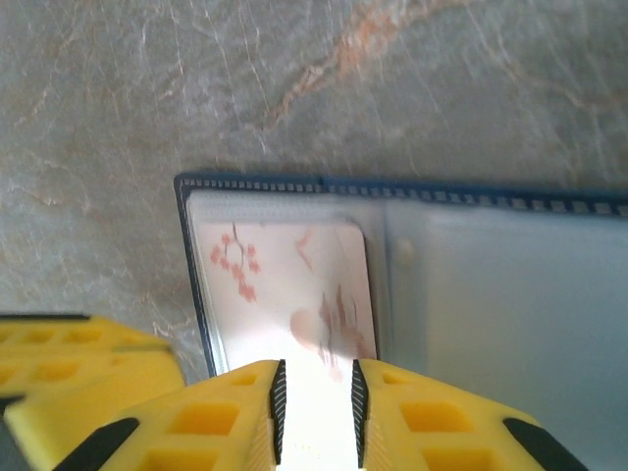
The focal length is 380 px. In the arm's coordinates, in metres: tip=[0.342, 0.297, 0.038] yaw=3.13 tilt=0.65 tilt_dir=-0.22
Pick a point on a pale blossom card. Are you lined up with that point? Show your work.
Pale blossom card: pixel (288, 296)
Going straight down, the gripper lands at: (341, 356)
Offset right in the image ≈ -0.017 m
Offset up in the image ≈ 0.013 m
Image right, in the arm's axes = (cos(yaw), sin(yaw)) = (cos(3.13), sin(3.13)) = (-1.000, 0.012)
Image up, in the arm's axes = (-sin(yaw), cos(yaw)) = (-0.012, -1.000)
Move = offset right * image right + offset up * image up = -0.017 * (-1.000, 0.012) + 0.013 * (-0.012, -1.000) = (0.017, -0.013) m
Goal = tip + move = (0.342, 0.297) + (0.017, -0.013) = (0.359, 0.284) m
Distance to move = sqrt(0.017^2 + (-0.013)^2) = 0.021 m
Lined up (within 0.02 m)? 0.021 >= 0.02, so no
